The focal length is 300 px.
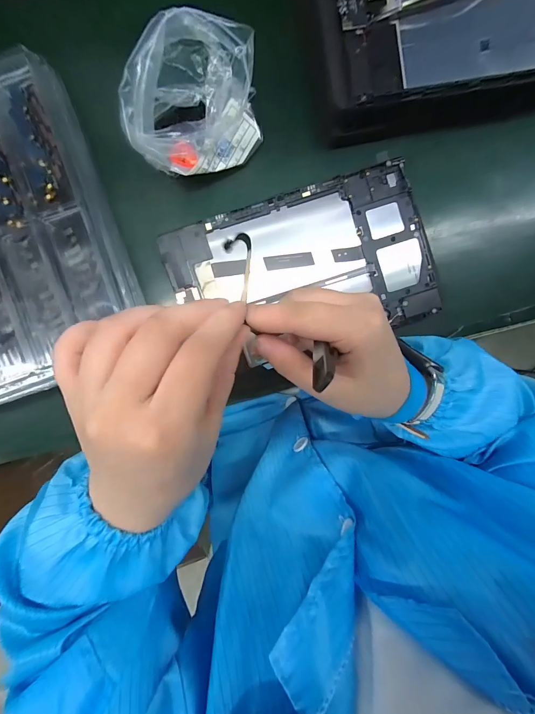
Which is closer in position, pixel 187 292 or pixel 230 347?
pixel 230 347

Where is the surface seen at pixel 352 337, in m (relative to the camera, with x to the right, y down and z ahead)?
(0.044, -0.011, 0.157)

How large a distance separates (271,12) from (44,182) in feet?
0.86

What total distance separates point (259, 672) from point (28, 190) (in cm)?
40.6

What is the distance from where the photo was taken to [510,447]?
24.8 cm

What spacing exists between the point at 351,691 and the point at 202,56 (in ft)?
1.50

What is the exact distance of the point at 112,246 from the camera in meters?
0.29

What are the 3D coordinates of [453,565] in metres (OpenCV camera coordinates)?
(0.110, 0.123, 0.181)

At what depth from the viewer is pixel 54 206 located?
27.2 cm

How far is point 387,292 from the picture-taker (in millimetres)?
289

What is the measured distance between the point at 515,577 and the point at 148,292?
352mm

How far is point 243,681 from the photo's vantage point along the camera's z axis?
18.9 cm

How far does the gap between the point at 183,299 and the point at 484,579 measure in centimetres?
29.1

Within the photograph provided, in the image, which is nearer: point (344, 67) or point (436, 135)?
point (344, 67)

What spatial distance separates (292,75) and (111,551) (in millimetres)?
391

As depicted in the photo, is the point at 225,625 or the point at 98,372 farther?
the point at 225,625

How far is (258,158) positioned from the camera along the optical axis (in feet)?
0.96

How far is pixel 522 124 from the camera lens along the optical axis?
295 millimetres

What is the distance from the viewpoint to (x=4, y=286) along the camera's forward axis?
10.56 inches

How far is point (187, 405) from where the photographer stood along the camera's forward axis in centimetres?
12.4

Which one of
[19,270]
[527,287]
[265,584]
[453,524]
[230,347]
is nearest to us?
[230,347]

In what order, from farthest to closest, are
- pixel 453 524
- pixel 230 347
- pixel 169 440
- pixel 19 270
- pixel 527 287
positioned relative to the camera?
pixel 527 287 → pixel 19 270 → pixel 453 524 → pixel 230 347 → pixel 169 440

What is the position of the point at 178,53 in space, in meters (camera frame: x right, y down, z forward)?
(-0.076, -0.258, 0.251)
